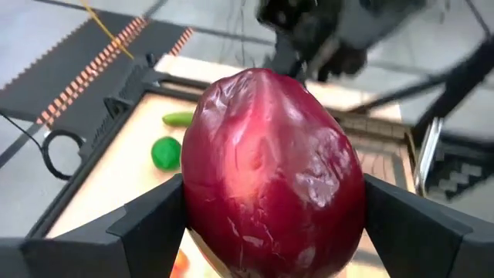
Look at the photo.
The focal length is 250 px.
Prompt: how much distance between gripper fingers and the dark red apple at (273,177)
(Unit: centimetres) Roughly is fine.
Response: About 4cm straight-line.

